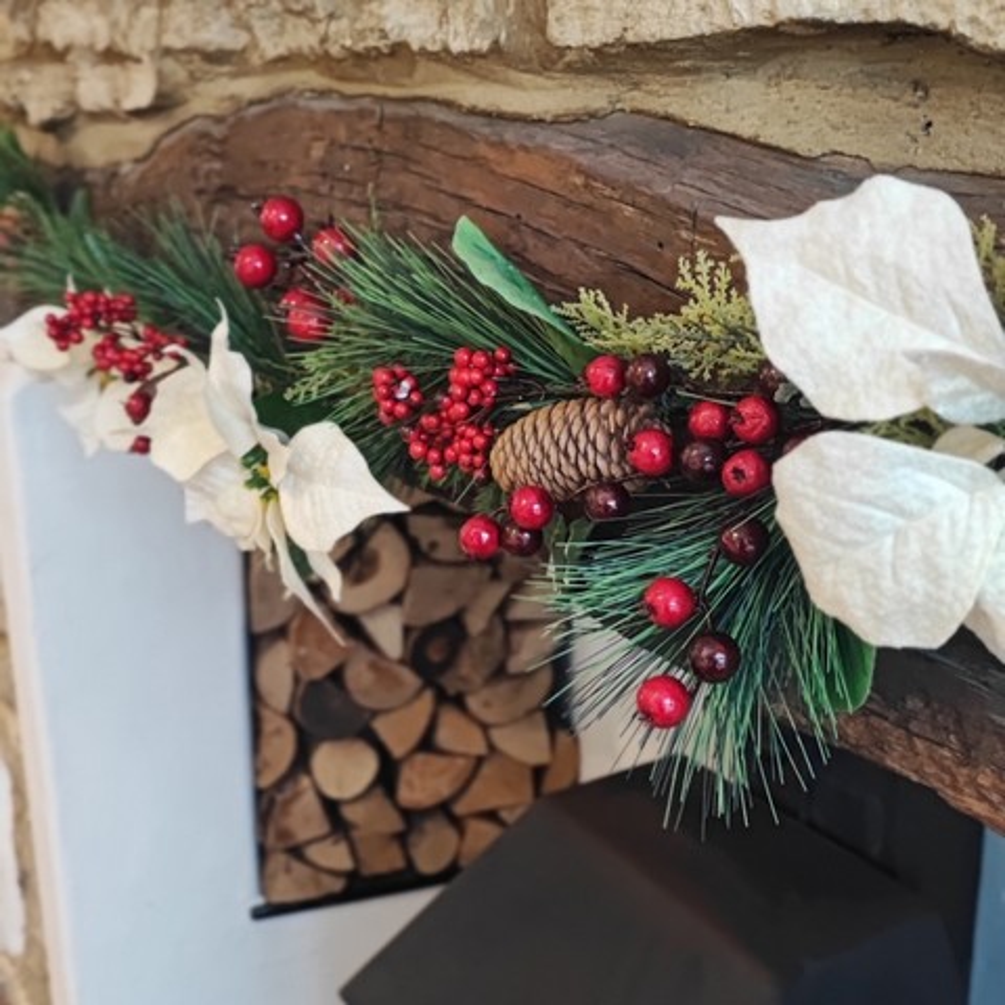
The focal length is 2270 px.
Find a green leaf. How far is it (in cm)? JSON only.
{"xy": [516, 289], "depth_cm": 104.8}
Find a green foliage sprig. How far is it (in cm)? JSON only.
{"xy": [685, 331], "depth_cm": 100.7}
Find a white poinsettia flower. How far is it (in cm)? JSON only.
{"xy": [279, 480], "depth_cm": 116.4}
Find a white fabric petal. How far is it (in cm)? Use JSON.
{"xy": [231, 392], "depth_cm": 116.4}
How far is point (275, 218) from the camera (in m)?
1.241
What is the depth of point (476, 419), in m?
1.087
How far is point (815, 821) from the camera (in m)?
1.373
